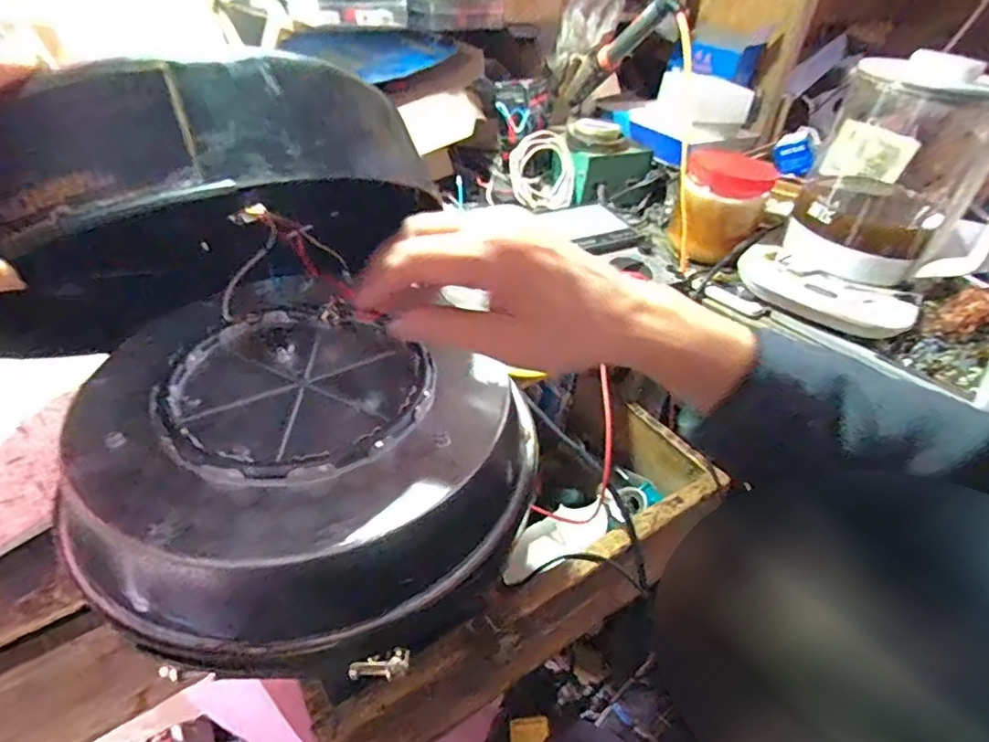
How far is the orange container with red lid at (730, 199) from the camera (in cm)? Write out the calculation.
Edges: (738, 150), (697, 263)
Actual size: about 13.9 cm
Size in the image = sqrt((738 - 697)^2 + (263 - 150)^2) = 120 px
Focal length: about 570 px
Depth = focal length * actual size / size in the image = 570 * 13.9 / 120 = 66.0 cm
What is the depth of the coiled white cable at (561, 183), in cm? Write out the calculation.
Edges: (542, 129), (542, 211)
Actual size: about 10.6 cm
Size in the image = 211 - 129 = 82 px
Depth = focal length * actual size / size in the image = 570 * 10.6 / 82 = 73.7 cm
